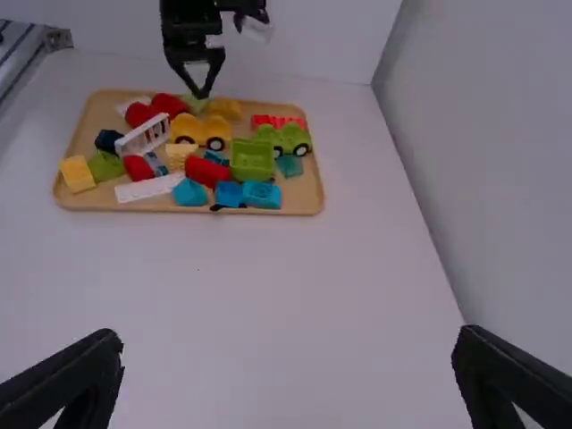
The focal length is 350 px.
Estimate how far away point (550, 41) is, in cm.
38.8
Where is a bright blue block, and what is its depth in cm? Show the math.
Location: (229, 191)
Edge pixels: (215, 192), (242, 195)
Span in pixels = sqrt((242 - 215)^2 + (195 - 192)^2) = 27 px
True span ≈ 3.7 cm
Distance from the camera = focal length * true span / span in pixels = 350 * 3.7 / 27 = 48.0 cm
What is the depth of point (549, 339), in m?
0.372
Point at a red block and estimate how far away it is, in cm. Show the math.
Location: (201, 170)
Edge pixels: (185, 165), (227, 181)
Span in pixels = sqrt((227 - 185)^2 + (181 - 165)^2) = 45 px
True span ≈ 6.6 cm
Distance from the camera = focal length * true span / span in pixels = 350 * 6.6 / 45 = 51.3 cm
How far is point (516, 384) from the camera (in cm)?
7.0
